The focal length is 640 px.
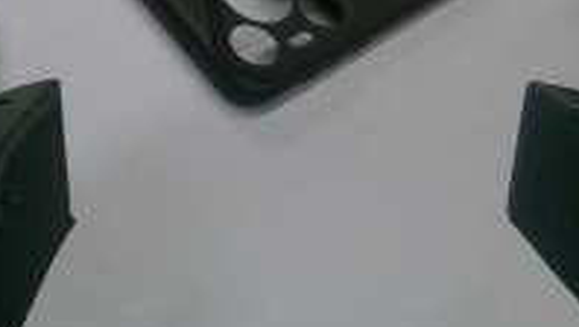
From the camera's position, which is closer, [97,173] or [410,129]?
[97,173]

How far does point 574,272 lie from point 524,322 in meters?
0.135

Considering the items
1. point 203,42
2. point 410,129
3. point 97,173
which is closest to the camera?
point 97,173

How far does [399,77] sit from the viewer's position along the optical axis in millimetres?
249

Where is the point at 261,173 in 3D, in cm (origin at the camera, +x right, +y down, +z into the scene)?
(-0.9, 0.3, 20.5)

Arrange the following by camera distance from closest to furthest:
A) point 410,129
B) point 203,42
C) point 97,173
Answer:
point 97,173 → point 203,42 → point 410,129

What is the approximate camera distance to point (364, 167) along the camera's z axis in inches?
8.75

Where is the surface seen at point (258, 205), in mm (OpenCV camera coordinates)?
(-10, 13, 199)

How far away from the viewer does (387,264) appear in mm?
208

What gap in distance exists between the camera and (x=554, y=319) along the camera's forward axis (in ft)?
0.735

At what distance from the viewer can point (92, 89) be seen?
195mm

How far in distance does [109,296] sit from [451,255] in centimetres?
11.3

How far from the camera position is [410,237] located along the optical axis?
0.710ft

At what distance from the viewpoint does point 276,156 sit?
0.689 feet

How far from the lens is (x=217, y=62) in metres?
0.206

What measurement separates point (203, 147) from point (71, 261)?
5.5 centimetres

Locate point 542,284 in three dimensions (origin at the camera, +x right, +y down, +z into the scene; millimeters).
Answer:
(85, 41, 229)

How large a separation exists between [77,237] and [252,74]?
7.6 cm

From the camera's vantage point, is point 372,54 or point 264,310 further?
point 372,54

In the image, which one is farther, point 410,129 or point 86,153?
point 410,129

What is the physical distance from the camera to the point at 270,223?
198mm

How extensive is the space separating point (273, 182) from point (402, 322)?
2.26 inches

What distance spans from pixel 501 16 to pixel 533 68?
29 mm
